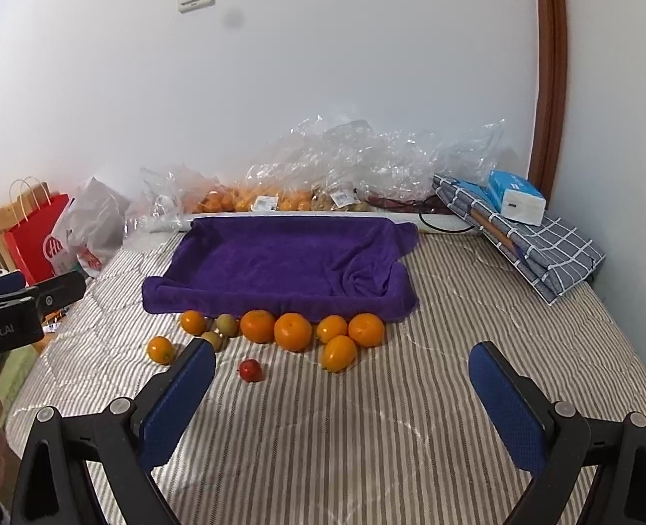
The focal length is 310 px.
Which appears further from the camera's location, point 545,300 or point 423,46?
point 423,46

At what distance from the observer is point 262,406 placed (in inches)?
11.00

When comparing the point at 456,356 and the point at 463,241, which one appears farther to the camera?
the point at 463,241

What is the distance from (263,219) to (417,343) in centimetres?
34.1

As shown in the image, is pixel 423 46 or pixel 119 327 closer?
pixel 119 327

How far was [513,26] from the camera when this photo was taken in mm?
430

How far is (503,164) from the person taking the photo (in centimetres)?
62.4

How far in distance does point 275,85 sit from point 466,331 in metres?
0.586

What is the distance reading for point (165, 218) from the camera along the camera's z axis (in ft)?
1.721

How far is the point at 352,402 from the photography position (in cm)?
27.8

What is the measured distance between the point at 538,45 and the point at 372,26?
0.403 metres

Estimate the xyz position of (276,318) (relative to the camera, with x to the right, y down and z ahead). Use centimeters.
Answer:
(-5.7, 6.9, 37.0)

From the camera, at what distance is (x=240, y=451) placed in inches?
9.37

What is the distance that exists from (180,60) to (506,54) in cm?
73.9

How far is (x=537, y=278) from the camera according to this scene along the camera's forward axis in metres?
0.371

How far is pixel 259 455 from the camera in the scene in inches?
9.28

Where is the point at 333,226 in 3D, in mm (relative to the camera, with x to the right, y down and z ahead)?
(18, -60, 521)

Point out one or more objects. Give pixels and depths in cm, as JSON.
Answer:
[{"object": "purple towel", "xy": [281, 265], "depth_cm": 47.0}, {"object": "striped bed", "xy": [385, 438], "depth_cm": 24.3}]
